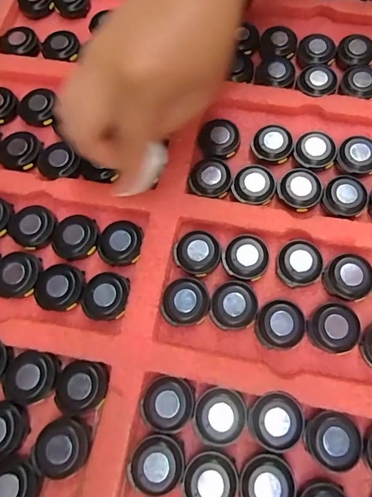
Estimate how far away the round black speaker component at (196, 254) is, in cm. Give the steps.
Edge pixels: (173, 253), (220, 253)
Actual size ≈ 3.1 cm
Size in pixels = 220 − 173 = 47 px
Focal length ≈ 390 px
Distance = focal length × actual size / size in pixels = 390 × 3.1 / 47 = 25.7 cm
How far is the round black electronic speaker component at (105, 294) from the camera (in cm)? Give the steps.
Edge pixels: (81, 296), (128, 296)
Actual size ≈ 3.0 cm
Size in pixels = 128 − 81 = 47 px
Distance = focal length × actual size / size in pixels = 390 × 3.0 / 47 = 24.9 cm
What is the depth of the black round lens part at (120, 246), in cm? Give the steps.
Edge pixels: (97, 243), (142, 243)
Actual size ≈ 3.0 cm
Size in pixels = 142 − 97 = 45 px
Distance = focal length × actual size / size in pixels = 390 × 3.0 / 45 = 26.0 cm
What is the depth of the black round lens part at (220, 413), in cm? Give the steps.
Edge pixels: (219, 388), (219, 446)
Actual size ≈ 3.4 cm
Size in pixels = 446 − 388 = 58 px
Distance = focal length × actual size / size in pixels = 390 × 3.4 / 58 = 22.9 cm
